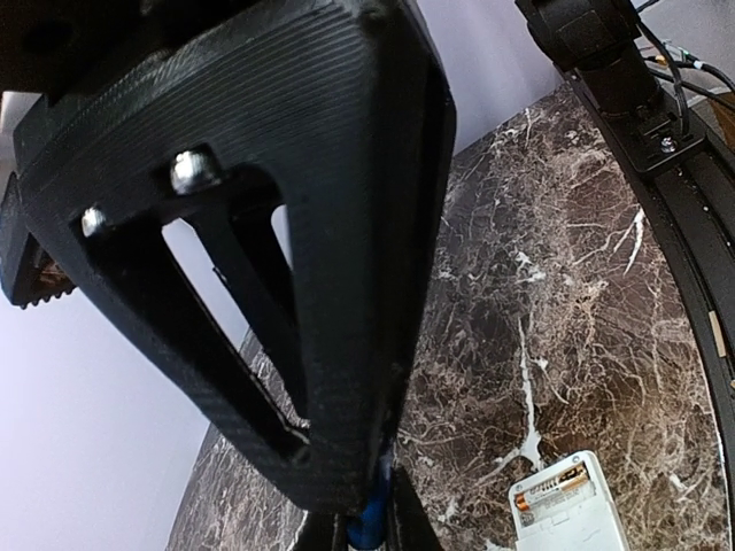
estimated depth of the point at (348,520):
71 mm.
est. distance the point at (658,330) to the point at (620,91):
207 mm.
camera range to the point at (466,92):
511 mm.
depth reading for the point at (620,91):
256 mm.
deeper object, the point at (658,330) vs the point at (394,488):
The point at (658,330).
the point at (250,251) distance from viewpoint:
84 mm.
depth of the point at (92,524):
451 mm.
